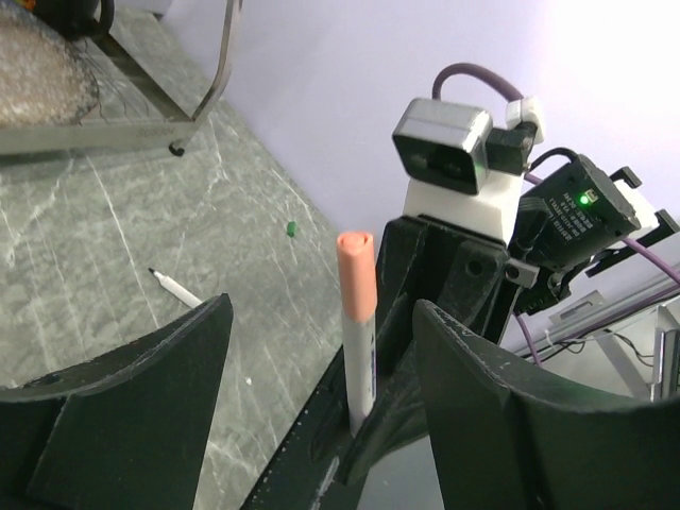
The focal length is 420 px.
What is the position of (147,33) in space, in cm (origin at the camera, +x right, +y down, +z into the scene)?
(-35.3, -41.3, 75.8)

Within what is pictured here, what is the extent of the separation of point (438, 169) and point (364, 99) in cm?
63.5

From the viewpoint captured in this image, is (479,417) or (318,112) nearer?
(479,417)

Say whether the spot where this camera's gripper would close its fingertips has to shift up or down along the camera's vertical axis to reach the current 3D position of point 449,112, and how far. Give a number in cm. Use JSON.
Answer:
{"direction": "up", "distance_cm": 8.4}

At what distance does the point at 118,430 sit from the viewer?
7.4 cm

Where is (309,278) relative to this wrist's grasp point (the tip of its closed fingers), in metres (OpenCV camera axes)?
(-0.041, 0.017, 0.527)

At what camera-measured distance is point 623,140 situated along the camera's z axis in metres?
0.682

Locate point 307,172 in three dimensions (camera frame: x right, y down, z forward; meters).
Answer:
(-0.065, -0.178, 0.873)

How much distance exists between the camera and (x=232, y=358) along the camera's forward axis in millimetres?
476

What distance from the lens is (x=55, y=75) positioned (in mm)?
465

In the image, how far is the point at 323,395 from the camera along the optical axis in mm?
542

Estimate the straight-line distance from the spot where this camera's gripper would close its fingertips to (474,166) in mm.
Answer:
96

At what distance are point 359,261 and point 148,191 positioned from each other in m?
0.482

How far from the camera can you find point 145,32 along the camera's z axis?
2.467 ft

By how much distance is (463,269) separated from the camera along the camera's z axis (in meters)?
0.193

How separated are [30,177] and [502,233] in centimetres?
46.0

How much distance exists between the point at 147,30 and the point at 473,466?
0.908 meters

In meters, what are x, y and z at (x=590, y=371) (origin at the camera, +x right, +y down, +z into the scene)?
(0.490, 0.221, 0.802)

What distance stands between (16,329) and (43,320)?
0.069ft

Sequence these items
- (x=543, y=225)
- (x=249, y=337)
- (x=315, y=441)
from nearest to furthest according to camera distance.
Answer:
(x=315, y=441), (x=543, y=225), (x=249, y=337)

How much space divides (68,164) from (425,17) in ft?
1.963

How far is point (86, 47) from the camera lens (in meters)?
0.574

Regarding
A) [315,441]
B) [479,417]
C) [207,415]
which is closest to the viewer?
[479,417]

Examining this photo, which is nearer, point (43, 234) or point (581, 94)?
point (43, 234)

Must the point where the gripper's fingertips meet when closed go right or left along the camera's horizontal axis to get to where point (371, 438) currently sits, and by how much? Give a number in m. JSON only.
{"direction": "right", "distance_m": 0.020}

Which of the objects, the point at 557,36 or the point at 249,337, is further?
the point at 557,36

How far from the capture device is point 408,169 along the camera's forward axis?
22.0cm
